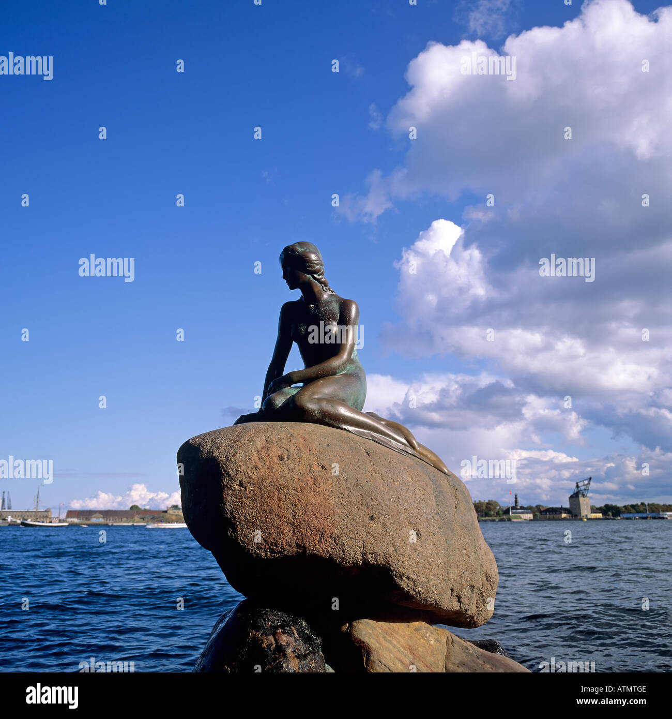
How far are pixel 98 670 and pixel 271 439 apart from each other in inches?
197

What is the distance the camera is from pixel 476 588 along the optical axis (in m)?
6.12

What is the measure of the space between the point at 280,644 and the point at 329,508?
124 centimetres

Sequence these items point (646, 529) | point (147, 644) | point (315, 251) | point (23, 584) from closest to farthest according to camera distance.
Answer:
point (315, 251), point (147, 644), point (23, 584), point (646, 529)

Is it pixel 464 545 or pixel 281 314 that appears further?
pixel 281 314

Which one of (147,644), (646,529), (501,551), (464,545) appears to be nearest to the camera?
(464,545)

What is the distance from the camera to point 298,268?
691cm

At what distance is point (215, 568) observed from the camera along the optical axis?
23094 mm

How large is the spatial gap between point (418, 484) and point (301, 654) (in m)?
1.85

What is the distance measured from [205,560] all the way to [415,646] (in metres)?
25.0

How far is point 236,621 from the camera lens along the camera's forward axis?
526 cm

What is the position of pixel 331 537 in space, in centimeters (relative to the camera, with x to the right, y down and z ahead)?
(-4, 155, 501)

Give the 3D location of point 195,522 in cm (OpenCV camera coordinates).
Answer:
(-127, 147, 519)

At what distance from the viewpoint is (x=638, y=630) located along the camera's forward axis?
10.5 metres

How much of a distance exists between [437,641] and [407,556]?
4.41ft

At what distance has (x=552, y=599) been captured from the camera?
13.8 meters

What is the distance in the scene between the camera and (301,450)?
204 inches

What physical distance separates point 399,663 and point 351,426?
7.39ft

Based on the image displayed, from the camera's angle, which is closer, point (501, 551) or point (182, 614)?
point (182, 614)

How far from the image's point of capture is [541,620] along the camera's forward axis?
11.5m

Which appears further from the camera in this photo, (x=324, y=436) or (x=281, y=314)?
(x=281, y=314)
